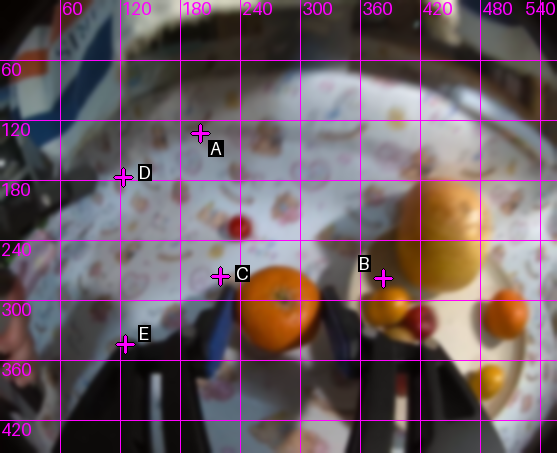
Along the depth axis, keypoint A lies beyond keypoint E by one hundred nineteen millimetres.
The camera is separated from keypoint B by one hundred fifty-two millimetres.
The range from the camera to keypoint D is two hundred forty-eight millimetres.
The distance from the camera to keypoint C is one hundred seventy-four millimetres.
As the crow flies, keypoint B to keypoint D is three hundred fifty-one millimetres.
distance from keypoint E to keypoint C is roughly one hundred fourteen millimetres
